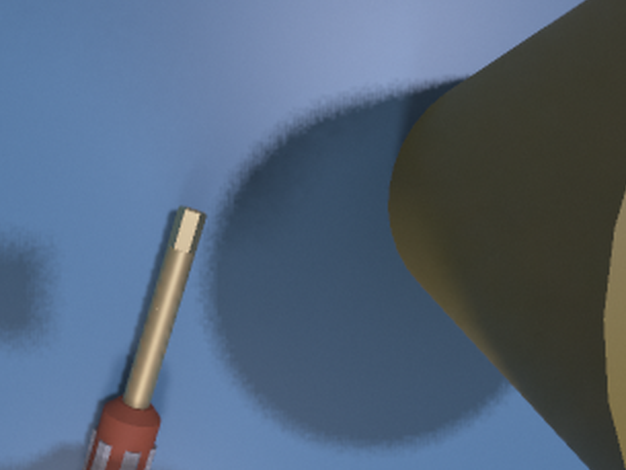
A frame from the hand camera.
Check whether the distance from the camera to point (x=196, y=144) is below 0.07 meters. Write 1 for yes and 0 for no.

0

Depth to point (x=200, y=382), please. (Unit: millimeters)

Point (x=200, y=382) sits about 169 millimeters away.

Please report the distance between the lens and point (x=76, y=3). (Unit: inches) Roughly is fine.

I'd say 6 inches.

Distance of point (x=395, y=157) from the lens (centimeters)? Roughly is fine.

About 17 centimeters.

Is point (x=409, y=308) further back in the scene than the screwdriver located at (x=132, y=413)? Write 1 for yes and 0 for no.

1

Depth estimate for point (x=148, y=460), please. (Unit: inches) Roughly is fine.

Around 6 inches.

